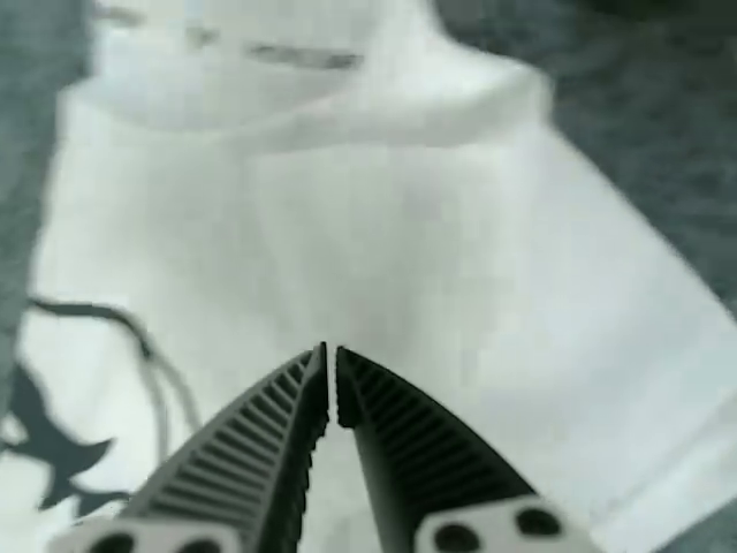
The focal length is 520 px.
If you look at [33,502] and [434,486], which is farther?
[33,502]

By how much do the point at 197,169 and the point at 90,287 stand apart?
5.1 centimetres

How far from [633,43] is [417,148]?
5.8 cm

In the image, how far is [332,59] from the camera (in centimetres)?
13.8

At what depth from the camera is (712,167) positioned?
130mm

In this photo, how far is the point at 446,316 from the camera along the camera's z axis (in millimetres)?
145

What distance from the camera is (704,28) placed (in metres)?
0.12

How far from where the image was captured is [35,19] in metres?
0.15

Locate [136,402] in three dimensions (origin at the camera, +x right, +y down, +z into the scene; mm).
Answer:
(-72, 39, 164)

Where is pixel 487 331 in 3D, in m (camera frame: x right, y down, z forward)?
(0.034, 0.015, 0.144)

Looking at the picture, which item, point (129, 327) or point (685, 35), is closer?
point (685, 35)

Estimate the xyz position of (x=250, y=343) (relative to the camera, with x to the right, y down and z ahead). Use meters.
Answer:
(-0.035, 0.020, 0.155)

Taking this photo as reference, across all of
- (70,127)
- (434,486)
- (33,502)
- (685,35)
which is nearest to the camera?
(434,486)

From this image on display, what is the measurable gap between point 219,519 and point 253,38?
118 mm

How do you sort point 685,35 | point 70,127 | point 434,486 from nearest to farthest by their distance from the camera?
point 434,486
point 685,35
point 70,127

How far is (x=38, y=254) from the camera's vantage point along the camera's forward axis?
0.16 m

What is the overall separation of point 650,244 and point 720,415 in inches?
1.98

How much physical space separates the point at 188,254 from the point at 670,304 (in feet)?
0.44

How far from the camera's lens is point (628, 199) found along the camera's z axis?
0.438ft

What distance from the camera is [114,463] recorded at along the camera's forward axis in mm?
169

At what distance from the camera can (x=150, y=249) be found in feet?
0.51

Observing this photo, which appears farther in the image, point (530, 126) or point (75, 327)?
point (75, 327)

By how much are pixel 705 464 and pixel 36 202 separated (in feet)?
0.68
